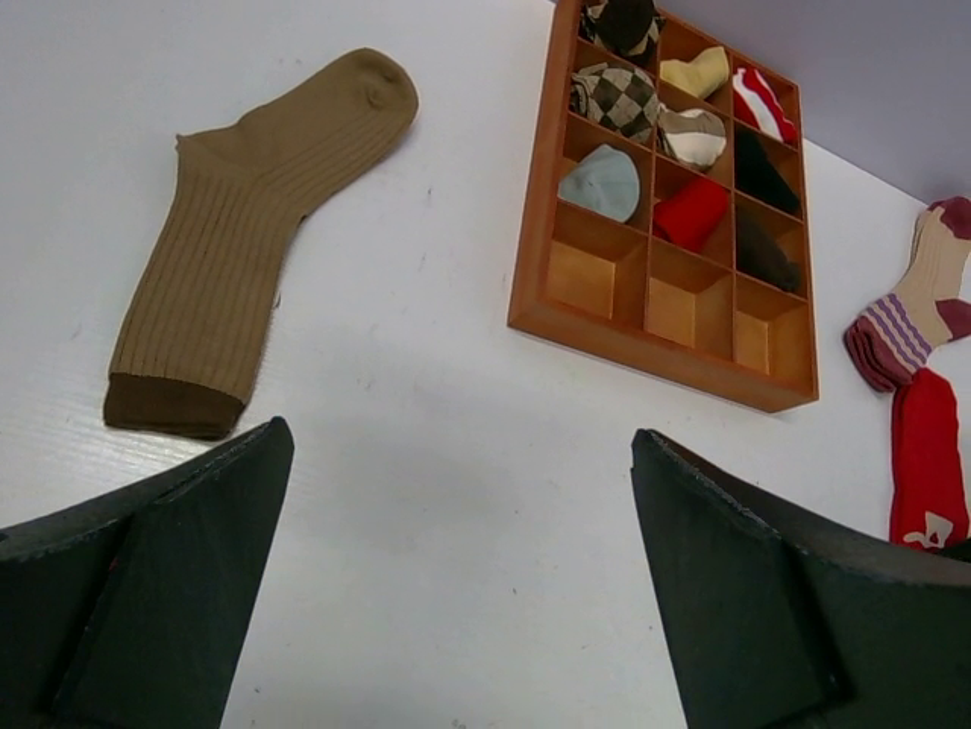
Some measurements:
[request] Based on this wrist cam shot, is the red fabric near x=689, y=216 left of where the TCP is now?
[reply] No
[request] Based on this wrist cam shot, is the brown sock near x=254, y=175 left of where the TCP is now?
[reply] Yes
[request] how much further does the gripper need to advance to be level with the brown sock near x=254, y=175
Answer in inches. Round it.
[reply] Approximately 10 in
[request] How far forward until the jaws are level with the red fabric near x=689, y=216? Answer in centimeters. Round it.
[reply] Approximately 33 cm
